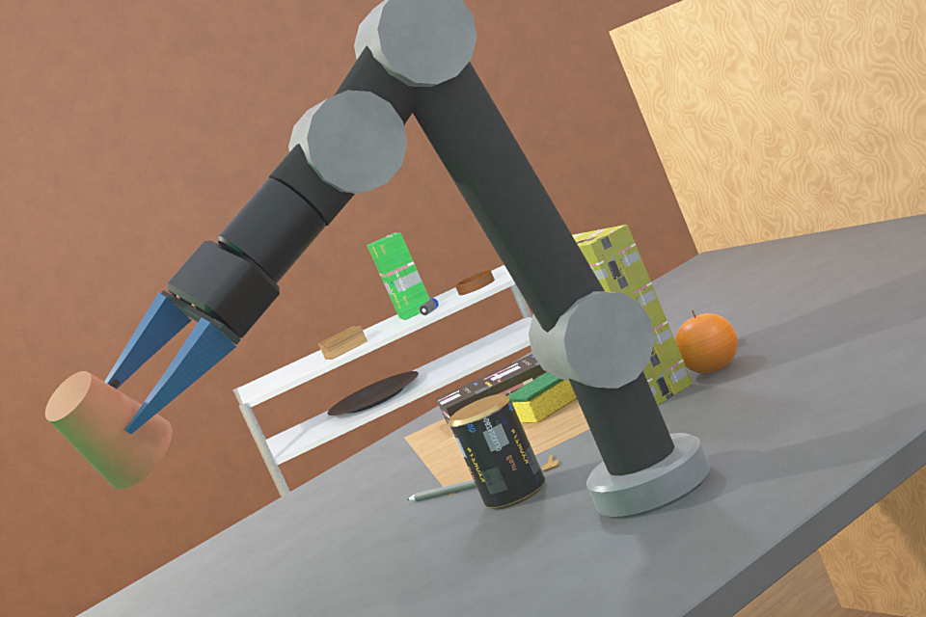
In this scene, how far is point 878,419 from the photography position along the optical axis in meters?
1.288

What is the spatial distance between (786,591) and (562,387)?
44.48 inches

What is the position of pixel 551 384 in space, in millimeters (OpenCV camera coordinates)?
(116, 100, 1799)

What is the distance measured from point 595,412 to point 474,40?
1.220 feet

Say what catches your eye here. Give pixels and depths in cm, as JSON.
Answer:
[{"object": "can", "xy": [497, 451], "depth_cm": 148.4}, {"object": "cup", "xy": [104, 431], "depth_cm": 117.2}]

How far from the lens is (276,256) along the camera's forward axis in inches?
48.13

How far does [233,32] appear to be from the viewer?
180.74 inches

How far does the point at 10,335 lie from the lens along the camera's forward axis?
4.508 m

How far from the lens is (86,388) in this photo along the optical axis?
1168 millimetres

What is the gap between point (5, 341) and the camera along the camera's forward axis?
4506 mm

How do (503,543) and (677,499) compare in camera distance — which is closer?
(677,499)

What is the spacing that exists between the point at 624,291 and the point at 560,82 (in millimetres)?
3319

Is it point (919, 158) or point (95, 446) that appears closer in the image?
point (95, 446)

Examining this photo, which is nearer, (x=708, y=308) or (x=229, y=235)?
(x=229, y=235)

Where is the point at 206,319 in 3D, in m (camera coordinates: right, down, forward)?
(-0.224, 0.010, 1.194)

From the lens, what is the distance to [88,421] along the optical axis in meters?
1.164

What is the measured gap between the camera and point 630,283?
1.624m

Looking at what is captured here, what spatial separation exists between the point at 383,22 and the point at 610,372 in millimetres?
385
